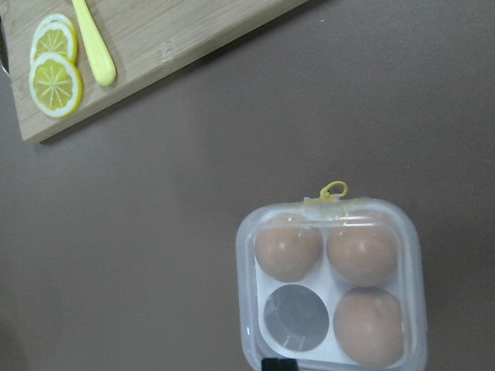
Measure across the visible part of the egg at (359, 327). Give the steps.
Physical size ≈ 3.6 cm
Endpoints: (334, 327), (401, 327)
Size in the image = 401 - 334 = 67 px
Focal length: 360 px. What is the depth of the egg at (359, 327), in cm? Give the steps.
Distance from the camera = focal length × physical size / size in the image = 360 × 3.6 / 67 = 19.3 cm
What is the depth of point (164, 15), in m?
0.293
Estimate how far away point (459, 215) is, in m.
0.223
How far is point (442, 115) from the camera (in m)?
0.228
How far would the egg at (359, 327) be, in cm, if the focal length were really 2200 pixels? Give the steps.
Distance from the camera = focal length × physical size / size in the image = 2200 × 3.6 / 67 = 118.2 cm
